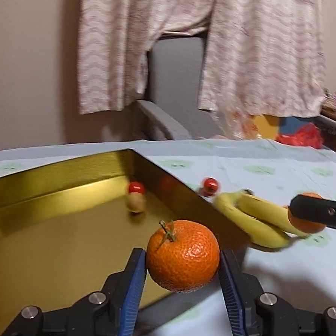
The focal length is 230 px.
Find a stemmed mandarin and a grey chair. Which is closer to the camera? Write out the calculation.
Stemmed mandarin: pixel (182, 255), depth ≈ 10.2 cm
Grey chair: pixel (176, 90), depth ≈ 102.2 cm
Depths: 10.2 < 102.2
Closer: stemmed mandarin
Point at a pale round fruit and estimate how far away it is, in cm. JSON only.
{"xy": [135, 203], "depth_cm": 30.7}
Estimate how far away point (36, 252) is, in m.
0.23
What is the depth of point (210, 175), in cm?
43.0
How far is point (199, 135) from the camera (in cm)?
112.7
